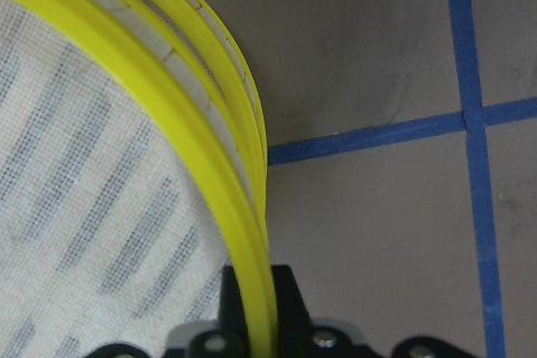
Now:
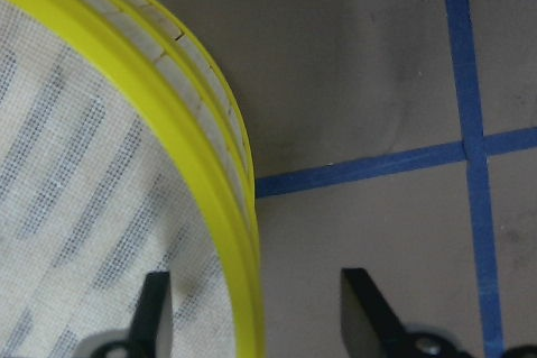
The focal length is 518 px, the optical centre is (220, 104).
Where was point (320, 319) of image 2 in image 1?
[325, 283]
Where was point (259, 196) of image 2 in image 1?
[268, 164]
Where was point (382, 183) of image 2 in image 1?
[385, 152]
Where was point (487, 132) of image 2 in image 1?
[485, 103]
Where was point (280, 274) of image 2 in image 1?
[288, 239]
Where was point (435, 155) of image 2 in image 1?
[436, 125]
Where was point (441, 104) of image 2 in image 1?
[441, 76]
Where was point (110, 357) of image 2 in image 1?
on the gripper
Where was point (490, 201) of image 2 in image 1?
[489, 169]
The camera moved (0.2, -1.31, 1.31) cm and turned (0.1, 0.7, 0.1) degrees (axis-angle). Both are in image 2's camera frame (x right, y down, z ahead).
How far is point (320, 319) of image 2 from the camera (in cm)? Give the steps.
In image 1: (325, 283)
Lens distortion: small
With the camera's turn undone = (325, 283) rotated by (-0.1, -0.7, -0.1) degrees = (319, 283)
Disparity in y = 283 - 319 = -36 px
Pixels from centre = 283 - 104 = 179 px
Depth = (focal length * move down - pixels from centre * move ahead) / disparity = (518 * (-1.31) - 179 * 1.31) / (-36) = (-678.58 - 234.49) / (-36) = -913.07 / (-36) = 25.4 cm
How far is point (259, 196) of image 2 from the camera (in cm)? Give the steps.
In image 1: (268, 164)
Lens distortion: small
With the camera's turn undone = (268, 164) rotated by (-0.1, -0.7, -0.1) degrees = (262, 165)
Disparity in y = 165 - 196 = -31 px
Pixels from centre = 165 - 104 = 61 px
Depth = (focal length * move down - pixels from centre * move ahead) / disparity = (518 * (-1.31) - 61 * 1.31) / (-31) = (-678.58 - 79.91) / (-31) = -758.49 / (-31) = 24.5 cm
